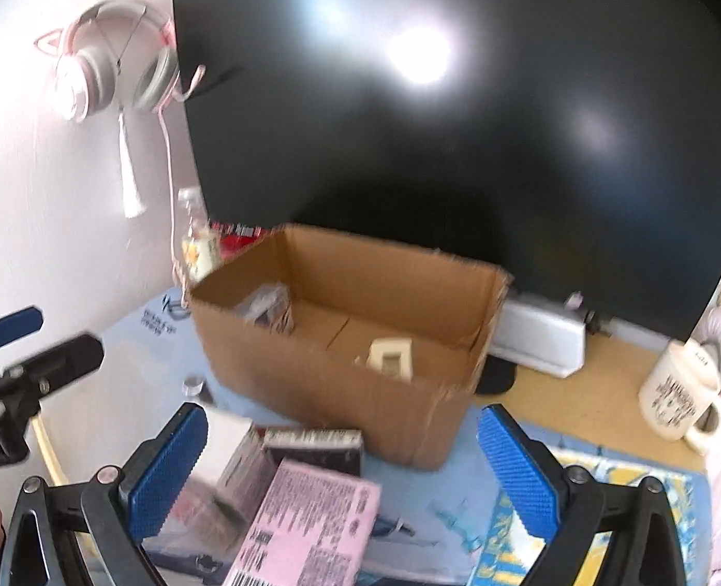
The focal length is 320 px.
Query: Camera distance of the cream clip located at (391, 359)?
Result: I'd say 284mm.
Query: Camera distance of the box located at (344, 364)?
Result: I'd say 176mm.
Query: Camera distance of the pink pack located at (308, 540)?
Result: I'd say 134mm.
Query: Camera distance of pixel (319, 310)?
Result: I'd say 382mm.
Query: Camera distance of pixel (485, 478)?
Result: I'd say 207mm.
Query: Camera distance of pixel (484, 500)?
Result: I'd say 191mm.
